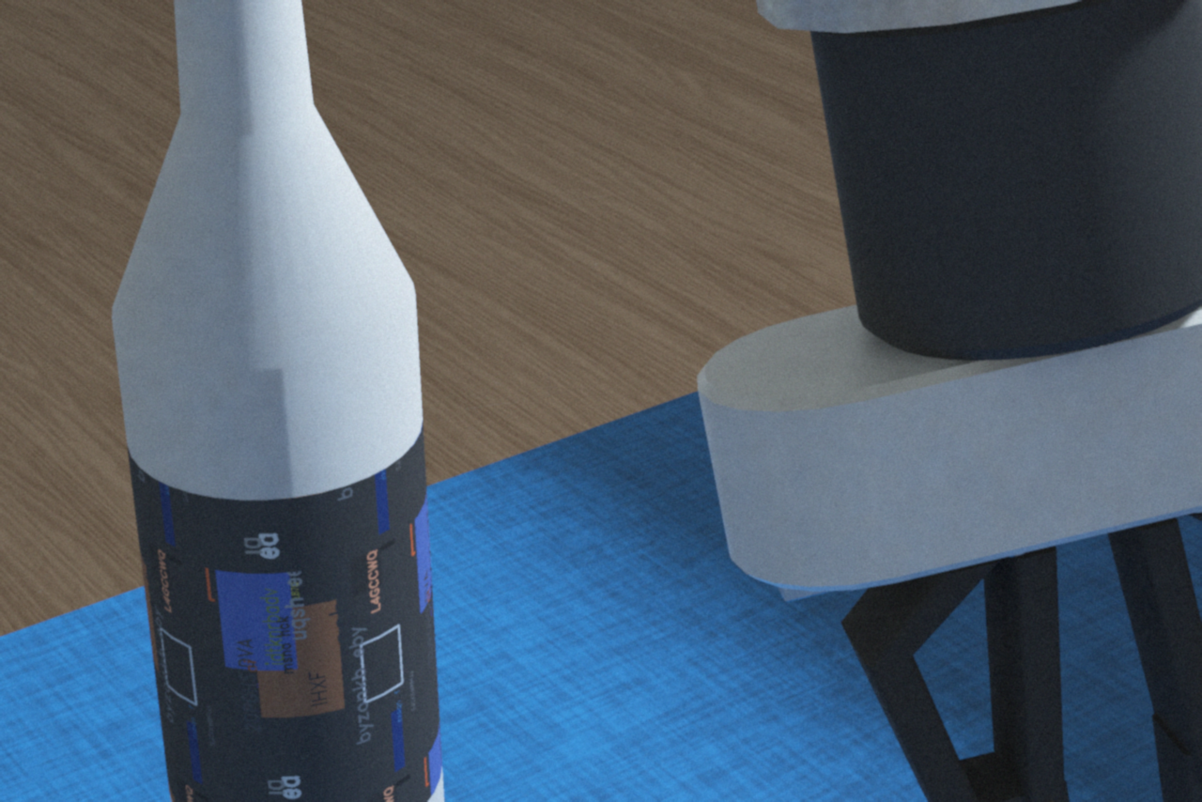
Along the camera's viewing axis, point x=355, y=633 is 62.6 cm out.
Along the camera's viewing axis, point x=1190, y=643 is 45.6 cm out.
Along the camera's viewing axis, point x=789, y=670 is 79.6 cm out.
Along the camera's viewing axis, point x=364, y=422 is 60.3 cm out.
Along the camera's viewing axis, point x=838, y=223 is 272.0 cm out.
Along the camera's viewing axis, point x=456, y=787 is 74.4 cm out.
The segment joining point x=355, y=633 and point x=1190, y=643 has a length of 24.3 cm.
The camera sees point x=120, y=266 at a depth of 265.1 cm.
